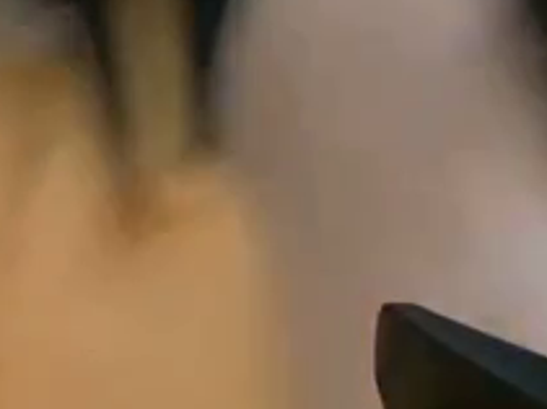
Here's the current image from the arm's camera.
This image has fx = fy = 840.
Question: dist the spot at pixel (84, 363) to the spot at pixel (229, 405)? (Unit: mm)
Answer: About 41 mm.

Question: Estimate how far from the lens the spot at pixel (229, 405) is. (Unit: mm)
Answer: About 229 mm.

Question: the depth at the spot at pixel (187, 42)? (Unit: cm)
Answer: About 25.0 cm.

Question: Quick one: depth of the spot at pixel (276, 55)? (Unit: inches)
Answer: About 12.4 in.

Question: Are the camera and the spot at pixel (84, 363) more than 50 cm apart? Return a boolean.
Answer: False

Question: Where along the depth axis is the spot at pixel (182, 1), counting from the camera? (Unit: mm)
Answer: About 243 mm.

